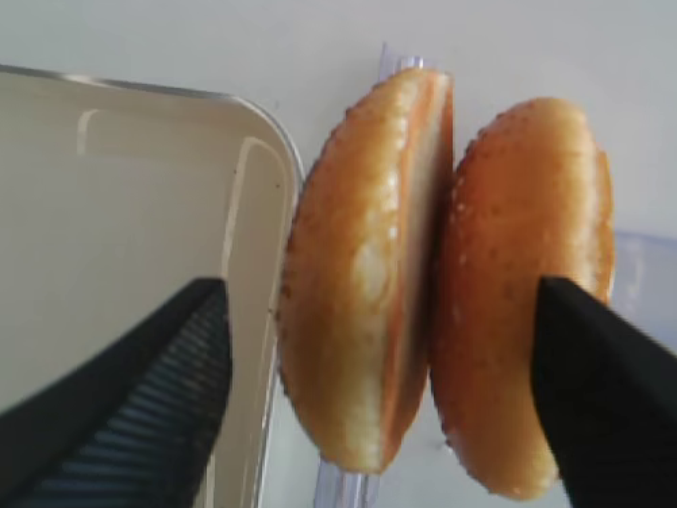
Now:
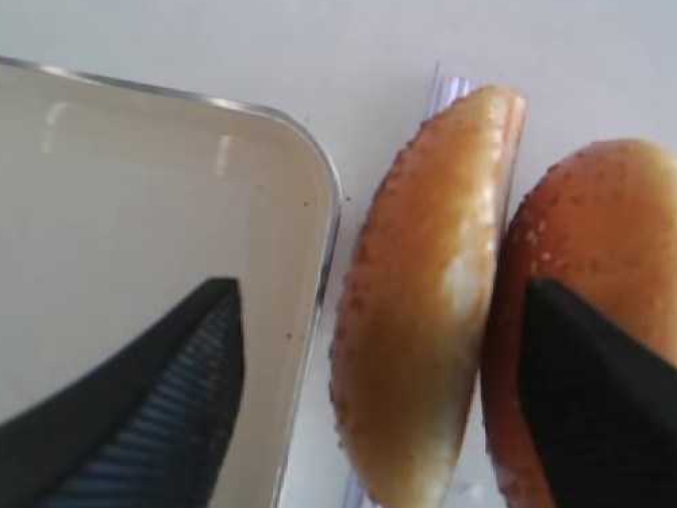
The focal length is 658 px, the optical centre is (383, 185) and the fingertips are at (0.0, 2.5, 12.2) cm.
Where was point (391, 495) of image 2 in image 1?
[336, 455]
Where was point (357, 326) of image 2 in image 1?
[287, 310]
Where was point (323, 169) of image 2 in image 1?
[287, 153]
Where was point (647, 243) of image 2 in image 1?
[539, 185]
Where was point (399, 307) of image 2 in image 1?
[318, 293]
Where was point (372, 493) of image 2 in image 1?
[323, 455]
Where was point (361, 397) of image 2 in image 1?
[297, 373]
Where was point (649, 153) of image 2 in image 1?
[551, 107]
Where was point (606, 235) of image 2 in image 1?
[506, 183]
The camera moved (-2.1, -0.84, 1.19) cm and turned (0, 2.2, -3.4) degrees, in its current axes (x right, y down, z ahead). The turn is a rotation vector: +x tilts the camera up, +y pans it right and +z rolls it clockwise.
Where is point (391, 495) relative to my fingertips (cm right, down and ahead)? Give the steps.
In image 1: (336, 455)
Lens distortion: small
Corrected for the turn = (336, 455) rotated by (0, -2.2, 3.4) degrees = (295, 452)
Disparity in x = 295 - 391 = -96 px
Pixels from centre = 295 - 383 = -88 px
Depth = (focal length × move right - pixels from centre × move ahead) / disparity = (658 × (-2.1) - (-88) × 1.19) / (-96) = (-1381.8 - (-104.72)) / (-96) = -1277.08 / (-96) = 13.3 cm
Right of the camera = (x - centre x) × depth / focal length = (391 - 383) × 13.3 / 658 = 0.2 cm
Down from the camera = (y - centre y) × depth / focal length = (495 - 185) × 13.3 / 658 = 6.3 cm
From the fingertips = (right, down, depth) - fingertips = (0.2, 6.3, 13.3) - (0.0, 2.5, 12.2) = (0.2, 3.8, 1.1) cm
If I closed now, would that point be between the fingertips? no
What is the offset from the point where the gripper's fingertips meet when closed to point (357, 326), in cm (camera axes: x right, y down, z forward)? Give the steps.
In image 1: (287, 310)
Lens distortion: small
Corrected for the turn = (287, 310) rotated by (0, -2.2, 3.4) degrees = (254, 304)
Disparity in x = 254 - 357 = -103 px
Pixels from centre = 254 - 383 = -129 px
Depth = (focal length × move right - pixels from centre × move ahead) / disparity = (658 × (-2.1) - (-129) × 1.19) / (-103) = (-1381.8 - (-153.51)) / (-103) = -1228.29 / (-103) = 11.9 cm
Right of the camera = (x - centre x) × depth / focal length = (357 - 383) × 11.9 / 658 = -0.5 cm
Down from the camera = (y - centre y) × depth / focal length = (326 - 185) × 11.9 / 658 = 2.6 cm
From the fingertips = (right, down, depth) - fingertips = (-0.5, 2.6, 11.9) - (0.0, 2.5, 12.2) = (-0.5, 0.1, -0.3) cm
If I closed now, would that point be between the fingertips? yes
